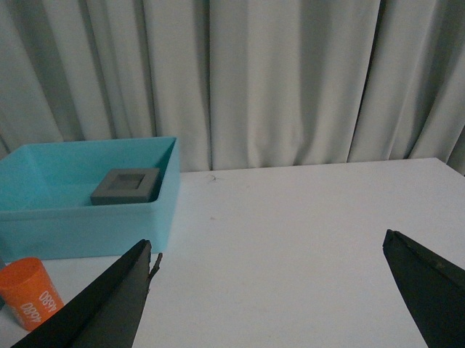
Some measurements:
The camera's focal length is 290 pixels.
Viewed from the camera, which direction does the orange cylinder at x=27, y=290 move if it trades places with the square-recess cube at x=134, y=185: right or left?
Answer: Right
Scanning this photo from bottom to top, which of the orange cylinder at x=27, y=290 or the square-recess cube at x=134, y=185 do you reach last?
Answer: The square-recess cube
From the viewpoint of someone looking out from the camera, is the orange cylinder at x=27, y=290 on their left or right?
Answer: Left
